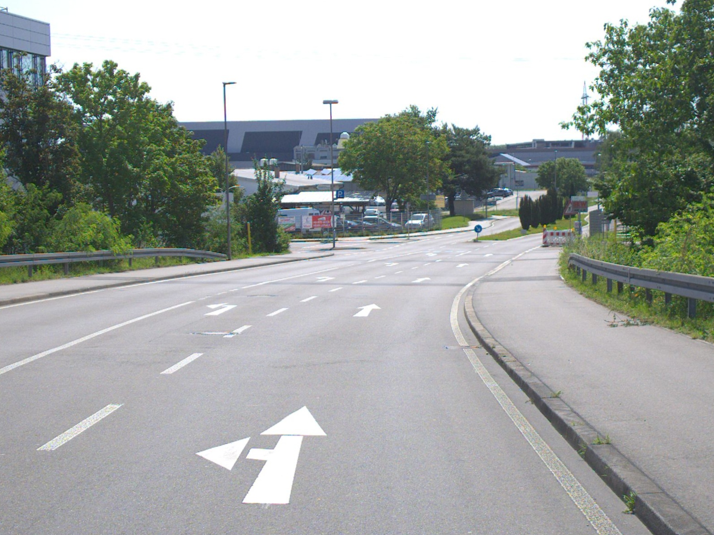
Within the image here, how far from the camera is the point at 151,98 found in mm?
63962

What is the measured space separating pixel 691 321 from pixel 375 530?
45.7ft

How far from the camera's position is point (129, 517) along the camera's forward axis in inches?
323

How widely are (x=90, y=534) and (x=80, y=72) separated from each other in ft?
186

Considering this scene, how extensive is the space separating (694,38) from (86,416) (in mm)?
27547

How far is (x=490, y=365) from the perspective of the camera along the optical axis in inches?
690

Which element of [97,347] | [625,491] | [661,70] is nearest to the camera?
[625,491]

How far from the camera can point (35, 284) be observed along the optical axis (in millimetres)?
38046

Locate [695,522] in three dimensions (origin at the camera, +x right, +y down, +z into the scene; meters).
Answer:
(1.66, 1.24, 7.62)

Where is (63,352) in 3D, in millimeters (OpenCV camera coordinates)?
(-3546, 1019, 18804)

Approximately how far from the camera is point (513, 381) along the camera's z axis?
15.7 meters

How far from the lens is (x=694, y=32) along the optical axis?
37312mm

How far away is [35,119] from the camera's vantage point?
54757mm

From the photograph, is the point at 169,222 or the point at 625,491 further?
the point at 169,222

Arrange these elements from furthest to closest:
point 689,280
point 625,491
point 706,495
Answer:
point 689,280, point 625,491, point 706,495

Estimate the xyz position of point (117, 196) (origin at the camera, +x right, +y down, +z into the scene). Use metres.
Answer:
(-9.80, -2.89, 63.59)

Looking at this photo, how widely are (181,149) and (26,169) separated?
17.2 metres

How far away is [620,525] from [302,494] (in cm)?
191

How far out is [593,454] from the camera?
34.3 ft

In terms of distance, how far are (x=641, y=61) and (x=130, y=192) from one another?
98.3 feet

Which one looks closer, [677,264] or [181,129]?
[677,264]

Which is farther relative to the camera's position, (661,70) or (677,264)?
(661,70)

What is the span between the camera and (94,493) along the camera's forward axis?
8980 mm
